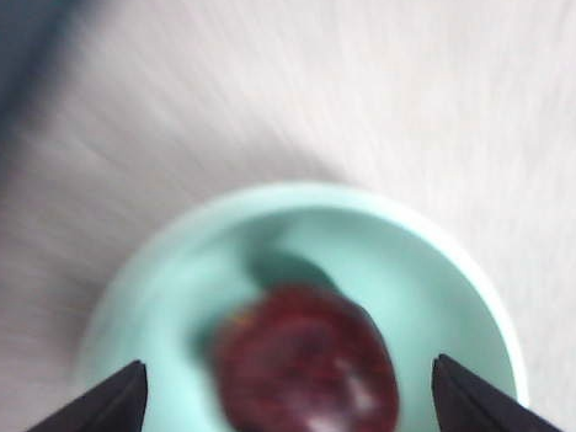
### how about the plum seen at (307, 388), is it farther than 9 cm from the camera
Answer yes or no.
Yes

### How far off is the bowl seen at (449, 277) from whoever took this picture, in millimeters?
The bowl seen at (449, 277) sits about 158 mm away.

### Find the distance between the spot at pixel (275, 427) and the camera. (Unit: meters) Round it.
It's about 0.15 m away.

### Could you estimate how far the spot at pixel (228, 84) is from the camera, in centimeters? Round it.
Estimated at 21 cm.

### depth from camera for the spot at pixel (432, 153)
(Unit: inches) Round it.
I'd estimate 8 in.

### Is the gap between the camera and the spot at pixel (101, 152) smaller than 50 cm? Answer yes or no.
Yes

